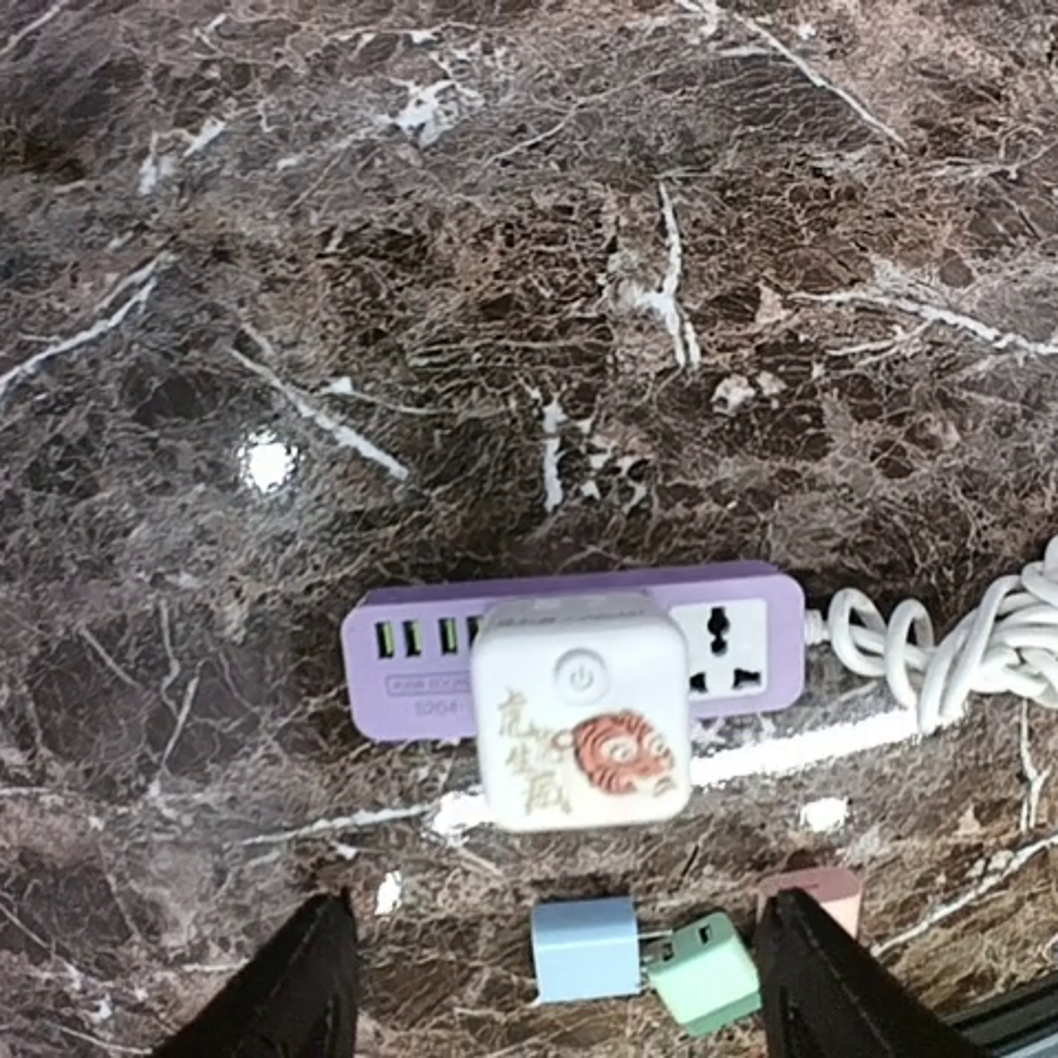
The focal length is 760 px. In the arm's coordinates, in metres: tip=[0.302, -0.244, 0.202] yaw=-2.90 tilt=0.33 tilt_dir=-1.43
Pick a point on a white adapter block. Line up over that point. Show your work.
White adapter block: at (578, 673)
Spot straight below the gripper: (549, 711)
Error right in the image ~ 0.007 m
Error up in the image ~ 0.009 m
Image right, in the arm's axes = (cos(yaw), sin(yaw)) = (cos(-2.90), sin(-2.90)) = (-0.971, -0.239)
Image up, in the arm's axes = (-sin(yaw), cos(yaw)) = (0.239, -0.971)
Move = error right * image right + error up * image up = 0.007 * (-0.971, -0.239) + 0.009 * (0.239, -0.971) = (-0.005, -0.010) m
Goal = tip + move = (0.302, -0.244) + (-0.005, -0.010) = (0.297, -0.254) m
Distance to move = sqrt((-0.005)**2 + (-0.010)**2) = 0.011 m
Already lined up (within 0.02 m)? 0.011 < 0.02, so yes
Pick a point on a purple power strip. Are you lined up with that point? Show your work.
Purple power strip: at (406, 684)
Spot straight below the gripper: (549, 711)
Error right in the image ~ -0.047 m
Error up in the image ~ -0.011 m, after correcting for the viewing angle (in raw pixels, the point is above the landing spot)
Image right, in the arm's axes = (cos(yaw), sin(yaw)) = (cos(-2.90), sin(-2.90)) = (-0.971, -0.239)
Image up, in the arm's axes = (-sin(yaw), cos(yaw)) = (0.239, -0.971)
Move = error right * image right + error up * image up = -0.047 * (-0.971, -0.239) + (-0.011) * (0.239, -0.971) = (0.043, 0.022) m
Goal = tip + move = (0.302, -0.244) + (0.043, 0.022) = (0.345, -0.222) m
Distance to move = sqrt(0.043**2 + 0.022**2) = 0.048 m
Lined up (within 0.02 m)? 0.048 >= 0.02, so no
